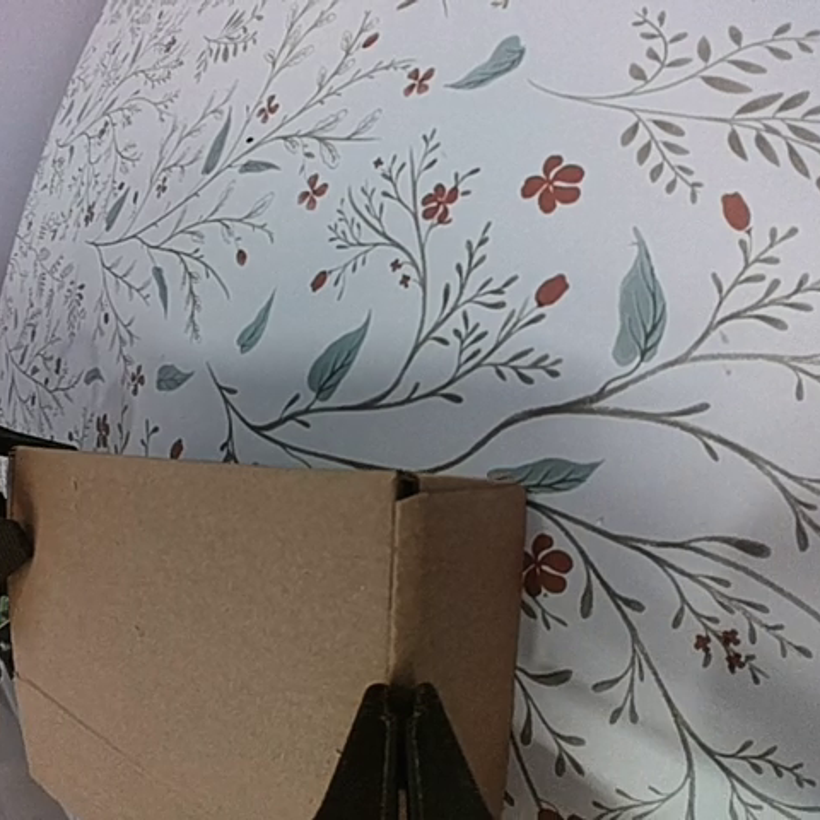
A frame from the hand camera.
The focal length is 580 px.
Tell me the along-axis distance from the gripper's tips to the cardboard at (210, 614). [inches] about 1.1 inches
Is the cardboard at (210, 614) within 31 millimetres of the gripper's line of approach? no
